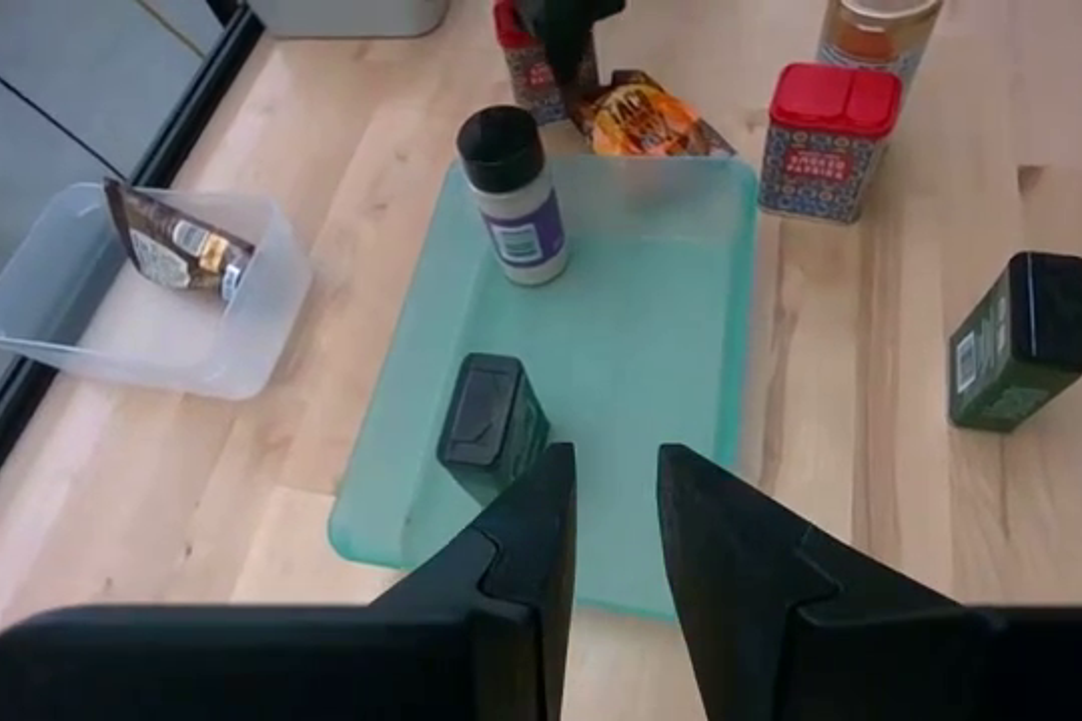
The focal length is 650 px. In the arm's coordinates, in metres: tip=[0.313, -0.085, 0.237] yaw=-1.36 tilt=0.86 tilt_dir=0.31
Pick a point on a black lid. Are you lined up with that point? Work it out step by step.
Black lid: at (497, 139)
Spot straight below the gripper: (629, 644)
Gap right in the picture ≈ -0.054 m
Gap up in the picture ≈ 0.232 m
Picture right, in the arm's axes = (cos(yaw), sin(yaw)) = (cos(-1.36), sin(-1.36)) = (0.209, -0.978)
Picture up, in the arm's axes = (-sin(yaw), cos(yaw)) = (0.978, 0.209)
Move = gap right · picture right + gap up · picture up = -0.054 · (0.209, -0.978) + 0.232 · (0.978, 0.209) = (0.216, 0.101) m
Goal = tip + move = (0.313, -0.085) + (0.216, 0.101) = (0.529, 0.016) m
Distance to move = √(0.216² + 0.101²) = 0.238 m
Lined up (within 0.02 m)? 0.238 ≥ 0.02, so no
